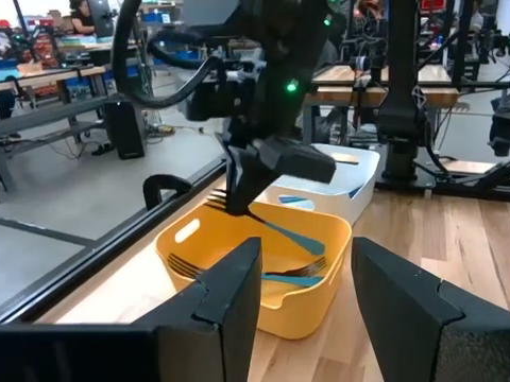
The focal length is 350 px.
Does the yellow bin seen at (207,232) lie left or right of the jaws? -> Left.
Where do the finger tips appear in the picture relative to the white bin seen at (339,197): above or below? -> Below.
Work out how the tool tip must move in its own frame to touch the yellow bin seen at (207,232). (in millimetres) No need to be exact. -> Left: 108 millimeters, down: 153 millimeters and forward: 322 millimeters.
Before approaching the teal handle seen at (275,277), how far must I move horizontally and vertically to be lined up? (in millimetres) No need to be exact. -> Left: 16 millimeters and down: 190 millimeters.
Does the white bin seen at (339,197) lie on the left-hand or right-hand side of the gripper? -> Right.
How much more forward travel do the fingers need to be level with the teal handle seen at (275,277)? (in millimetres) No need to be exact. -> 272 millimeters.
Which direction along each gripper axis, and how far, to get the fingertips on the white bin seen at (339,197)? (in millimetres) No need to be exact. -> Right: 70 millimeters, down: 110 millimeters and forward: 342 millimeters.
